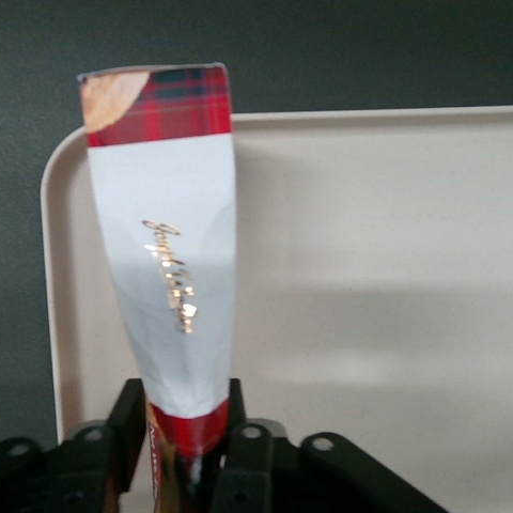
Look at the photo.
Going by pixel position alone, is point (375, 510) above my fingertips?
No.
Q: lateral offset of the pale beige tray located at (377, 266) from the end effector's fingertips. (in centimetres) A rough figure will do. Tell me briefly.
10 cm right, approximately.
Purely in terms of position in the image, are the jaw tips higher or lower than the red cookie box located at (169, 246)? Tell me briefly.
The jaw tips are lower in the image.
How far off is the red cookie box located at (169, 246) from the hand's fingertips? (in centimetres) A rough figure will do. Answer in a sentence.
I estimate 9 cm.
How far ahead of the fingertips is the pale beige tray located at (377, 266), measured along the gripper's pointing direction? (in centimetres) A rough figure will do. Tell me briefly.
Close to 5 cm.
